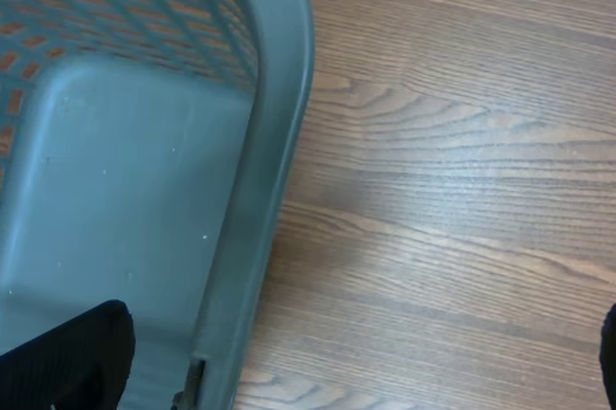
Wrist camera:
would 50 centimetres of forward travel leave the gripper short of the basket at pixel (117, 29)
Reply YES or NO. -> NO
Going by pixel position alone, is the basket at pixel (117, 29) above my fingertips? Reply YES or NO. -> YES.
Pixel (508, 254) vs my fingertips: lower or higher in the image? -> Pixel (508, 254) is higher in the image.
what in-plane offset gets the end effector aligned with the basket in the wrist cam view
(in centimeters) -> To line the gripper up with the basket, it should move 17 centimetres left and 2 centimetres up.
